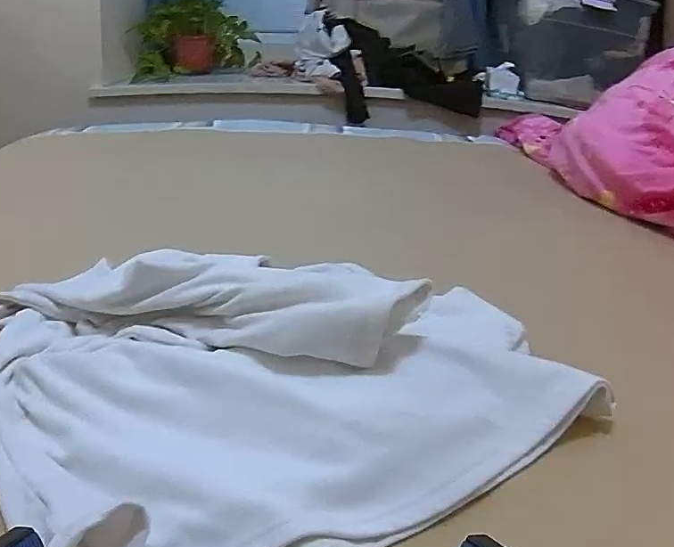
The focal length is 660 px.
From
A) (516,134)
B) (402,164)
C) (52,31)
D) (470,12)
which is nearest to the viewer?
(402,164)

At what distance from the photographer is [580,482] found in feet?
1.349

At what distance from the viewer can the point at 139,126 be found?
157.7 centimetres

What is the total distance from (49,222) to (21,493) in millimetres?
609

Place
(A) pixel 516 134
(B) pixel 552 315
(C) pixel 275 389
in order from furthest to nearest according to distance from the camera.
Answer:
1. (A) pixel 516 134
2. (B) pixel 552 315
3. (C) pixel 275 389

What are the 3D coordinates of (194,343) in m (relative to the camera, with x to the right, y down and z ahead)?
(-0.103, 0.050, 0.479)

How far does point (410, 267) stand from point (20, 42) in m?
1.796

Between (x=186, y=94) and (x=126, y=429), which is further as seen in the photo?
(x=186, y=94)

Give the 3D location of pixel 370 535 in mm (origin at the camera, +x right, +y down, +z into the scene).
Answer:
(19, 134, 329)

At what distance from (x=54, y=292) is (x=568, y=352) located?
18.39 inches

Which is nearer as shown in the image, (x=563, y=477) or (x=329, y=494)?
(x=329, y=494)

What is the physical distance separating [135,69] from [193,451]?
2.206 meters

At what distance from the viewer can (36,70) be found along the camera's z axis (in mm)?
2002

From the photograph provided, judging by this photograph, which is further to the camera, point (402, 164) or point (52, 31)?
point (52, 31)

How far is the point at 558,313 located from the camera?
0.687m

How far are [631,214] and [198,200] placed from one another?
720 mm

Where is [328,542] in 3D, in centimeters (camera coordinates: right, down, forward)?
(-0.2, 13.2, 31.2)

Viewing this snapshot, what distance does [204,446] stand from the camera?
376 millimetres

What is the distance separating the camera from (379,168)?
1.230 meters

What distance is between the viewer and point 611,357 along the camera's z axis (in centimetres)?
59.7

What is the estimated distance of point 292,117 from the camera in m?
2.109

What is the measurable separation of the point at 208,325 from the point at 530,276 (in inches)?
17.10

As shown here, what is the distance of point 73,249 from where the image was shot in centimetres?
76.1
